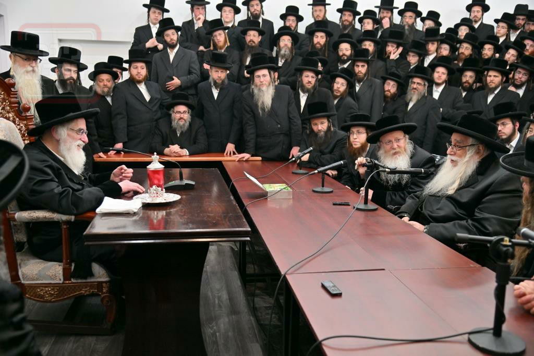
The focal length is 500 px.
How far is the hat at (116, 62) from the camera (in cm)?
595.0
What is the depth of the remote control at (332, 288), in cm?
168.7
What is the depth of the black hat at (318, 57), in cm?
585.0
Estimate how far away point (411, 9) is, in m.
6.23
